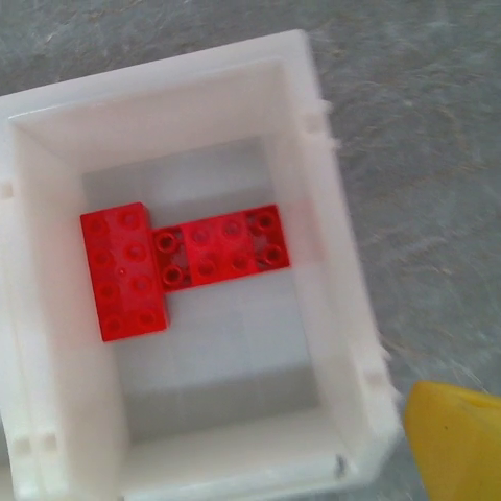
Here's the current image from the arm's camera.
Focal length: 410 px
Compute the lateral displacement of the red rectangular plastic brick seen at column 118, row 234 from the center of the fingertips. Measure in mm.
Left: 39 millimetres.
Determine if the end effector, advanced 40 millimetres along its pointing direction, would still be short of the red rectangular plastic brick seen at column 118, row 234. True or false?
True.
